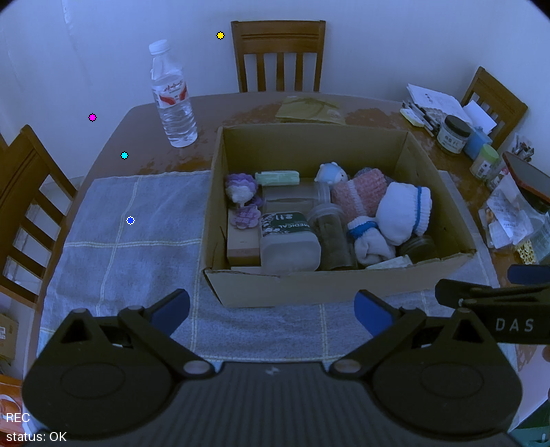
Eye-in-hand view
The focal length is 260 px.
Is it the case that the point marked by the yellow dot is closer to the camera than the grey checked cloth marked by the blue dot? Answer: No.
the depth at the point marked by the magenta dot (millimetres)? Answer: Around 1049 millimeters.
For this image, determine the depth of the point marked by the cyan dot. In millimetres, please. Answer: Around 466 millimeters.
